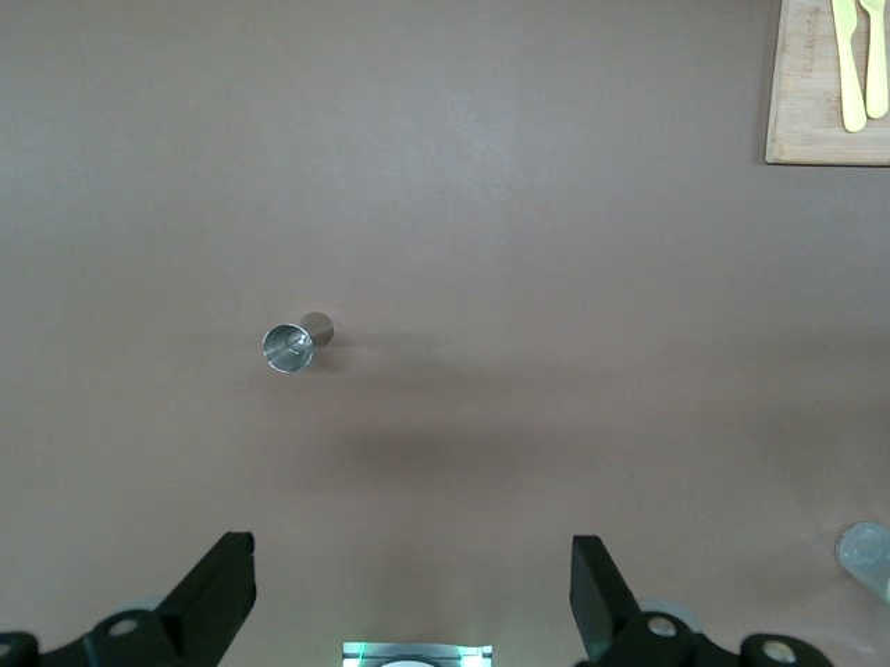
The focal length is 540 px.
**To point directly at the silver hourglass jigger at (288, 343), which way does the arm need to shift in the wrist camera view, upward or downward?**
In the gripper's camera frame, the direction toward the silver hourglass jigger at (288, 343) is up.

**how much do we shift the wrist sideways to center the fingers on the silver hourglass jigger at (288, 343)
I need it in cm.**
The lateral shift required before the jaws line up with the silver hourglass jigger at (288, 343) is 15 cm left.

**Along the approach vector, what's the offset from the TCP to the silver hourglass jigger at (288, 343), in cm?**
Ignoring sideways offset, the silver hourglass jigger at (288, 343) is ahead of the fingertips along the gripper's pointing direction by 37 cm.

